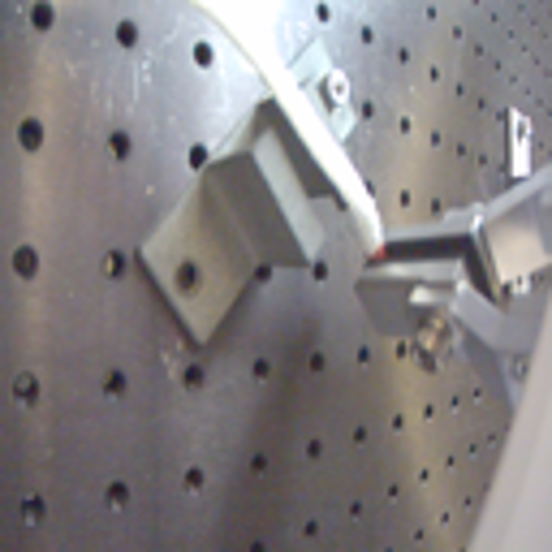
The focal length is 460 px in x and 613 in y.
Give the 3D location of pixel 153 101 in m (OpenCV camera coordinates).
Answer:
(-0.037, -0.038, 0.123)

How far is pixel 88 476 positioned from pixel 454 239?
11.0 cm

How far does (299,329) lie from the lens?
159mm

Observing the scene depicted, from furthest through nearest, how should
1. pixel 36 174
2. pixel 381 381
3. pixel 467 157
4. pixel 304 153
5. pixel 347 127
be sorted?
pixel 467 157 → pixel 381 381 → pixel 347 127 → pixel 304 153 → pixel 36 174

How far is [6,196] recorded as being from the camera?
0.327 feet

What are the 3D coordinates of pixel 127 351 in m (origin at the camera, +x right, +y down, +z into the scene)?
(-0.043, 0.015, 0.122)

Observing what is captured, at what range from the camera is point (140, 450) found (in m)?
0.124

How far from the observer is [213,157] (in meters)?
0.133

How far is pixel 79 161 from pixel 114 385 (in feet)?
0.167

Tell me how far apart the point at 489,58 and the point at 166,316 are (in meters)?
0.228

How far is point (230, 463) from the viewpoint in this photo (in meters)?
0.143

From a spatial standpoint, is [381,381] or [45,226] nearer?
[45,226]

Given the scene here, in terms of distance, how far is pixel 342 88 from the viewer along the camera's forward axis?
0.158 metres

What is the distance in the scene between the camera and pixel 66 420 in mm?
111

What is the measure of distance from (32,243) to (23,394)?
3.3cm

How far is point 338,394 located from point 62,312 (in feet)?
0.343

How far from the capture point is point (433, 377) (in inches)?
8.35

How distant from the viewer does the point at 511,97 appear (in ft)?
0.872

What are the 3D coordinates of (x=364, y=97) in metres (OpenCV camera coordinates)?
(0.034, -0.056, 0.177)

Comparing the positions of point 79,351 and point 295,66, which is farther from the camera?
point 295,66

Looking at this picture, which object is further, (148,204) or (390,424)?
(390,424)

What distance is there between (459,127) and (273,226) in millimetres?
147

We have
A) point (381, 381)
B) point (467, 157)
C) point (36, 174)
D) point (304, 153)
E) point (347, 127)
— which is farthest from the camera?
point (467, 157)
